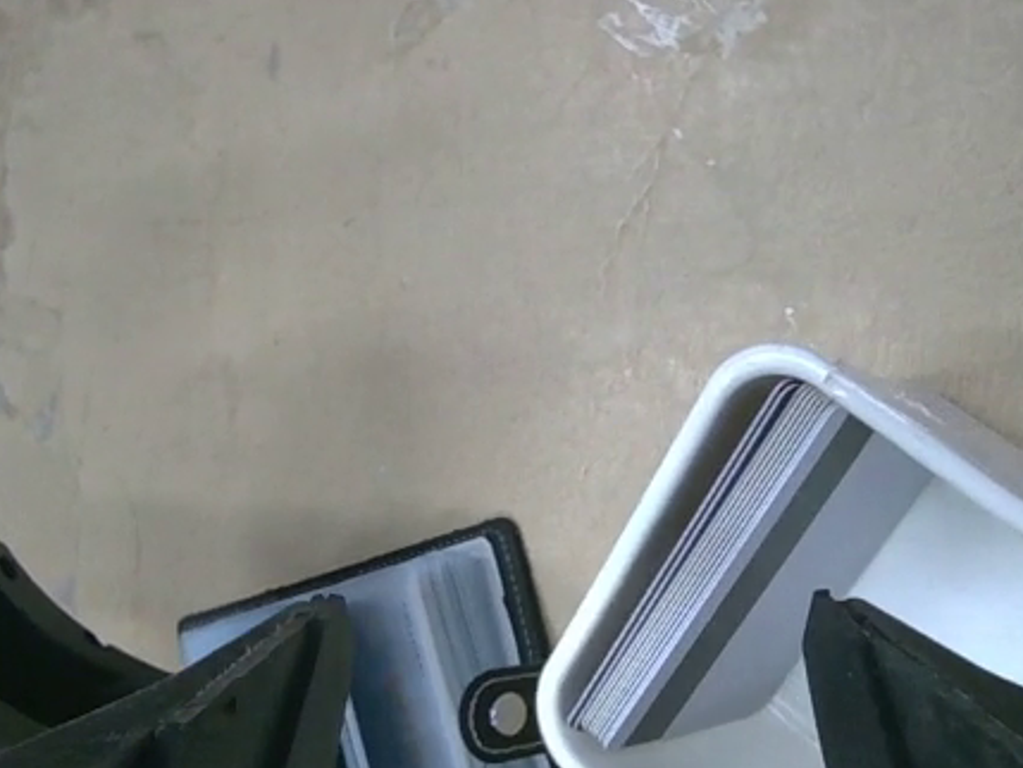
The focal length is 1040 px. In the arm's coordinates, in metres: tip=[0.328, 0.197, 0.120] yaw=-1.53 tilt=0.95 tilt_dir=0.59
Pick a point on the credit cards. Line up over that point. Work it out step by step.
Credit cards: pixel (721, 542)
Where the gripper would land: (784, 590)
Gap right in the image: about -0.005 m
Gap up in the image: about 0.011 m
Image right, in the arm's axes = (cos(yaw), sin(yaw)) = (cos(-1.53), sin(-1.53)) = (0.041, -0.999)
Image up, in the arm's axes = (-sin(yaw), cos(yaw)) = (0.999, 0.041)
Move = gap right * image right + gap up * image up = -0.005 * (0.041, -0.999) + 0.011 * (0.999, 0.041) = (0.011, 0.005) m
New position = tip + move = (0.328, 0.197) + (0.011, 0.005) = (0.339, 0.202) m
Distance to move = sqrt(0.011^2 + 0.005^2) = 0.012 m
Lined up to begin with (within 0.02 m)? 0.012 < 0.02, so yes
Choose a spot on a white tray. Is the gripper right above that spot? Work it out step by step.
White tray: pixel (995, 482)
Where the gripper would land: (784, 590)
Gap right in the image: about 0.046 m
Gap up in the image: about 0.024 m
Image right, in the arm's axes = (cos(yaw), sin(yaw)) = (cos(-1.53), sin(-1.53)) = (0.041, -0.999)
Image up, in the arm's axes = (-sin(yaw), cos(yaw)) = (0.999, 0.041)
Move = gap right * image right + gap up * image up = 0.046 * (0.041, -0.999) + 0.024 * (0.999, 0.041) = (0.026, -0.045) m
New position = tip + move = (0.328, 0.197) + (0.026, -0.045) = (0.354, 0.152) m
Distance to move = sqrt(0.026^2 + (-0.045)^2) = 0.052 m
Lined up (within 0.02 m)? 0.052 >= 0.02, so no
